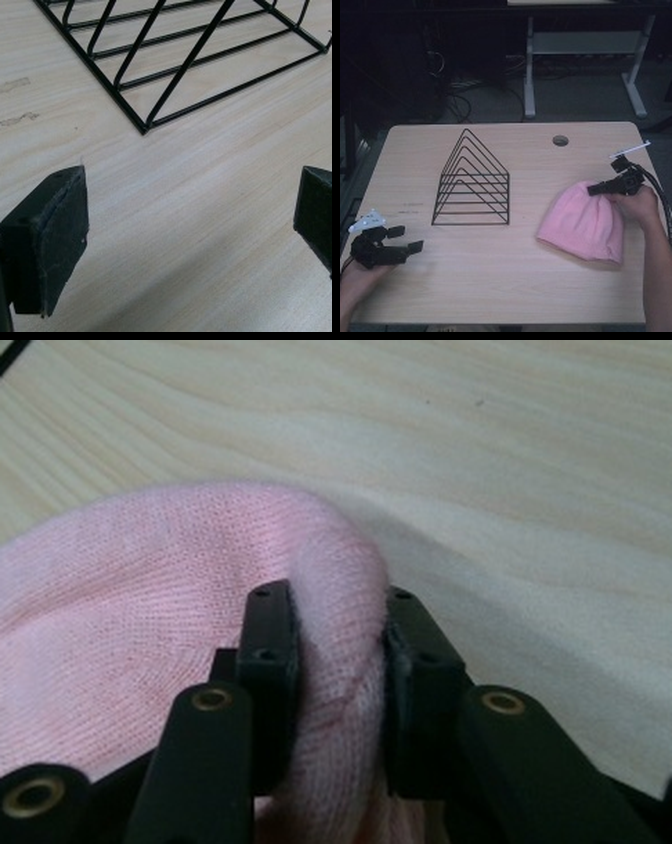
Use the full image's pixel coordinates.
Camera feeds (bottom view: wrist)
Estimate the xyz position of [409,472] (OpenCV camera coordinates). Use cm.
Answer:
(2.0, -3.3, 14.0)

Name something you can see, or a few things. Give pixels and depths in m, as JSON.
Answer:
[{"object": "pink knit", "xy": [139, 654], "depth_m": 0.108}]

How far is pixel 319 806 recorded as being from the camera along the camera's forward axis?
7.6 cm

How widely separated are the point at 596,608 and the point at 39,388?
0.223 m

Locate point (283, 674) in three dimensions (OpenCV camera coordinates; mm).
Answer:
(-8, 12, 73)

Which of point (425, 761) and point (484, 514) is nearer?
point (425, 761)

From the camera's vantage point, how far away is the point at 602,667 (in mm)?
112

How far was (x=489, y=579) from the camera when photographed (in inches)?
4.89

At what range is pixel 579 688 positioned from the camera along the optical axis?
112 mm

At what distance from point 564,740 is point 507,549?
6.9 cm

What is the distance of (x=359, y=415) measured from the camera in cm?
15.1

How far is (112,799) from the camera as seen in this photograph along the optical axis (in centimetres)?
5.9

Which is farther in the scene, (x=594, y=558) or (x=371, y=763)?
(x=594, y=558)

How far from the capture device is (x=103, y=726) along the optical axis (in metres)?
0.099

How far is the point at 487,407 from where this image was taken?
141 millimetres

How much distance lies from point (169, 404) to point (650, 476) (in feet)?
0.490

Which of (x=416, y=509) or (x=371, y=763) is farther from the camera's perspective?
(x=416, y=509)

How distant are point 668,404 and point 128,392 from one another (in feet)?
0.566
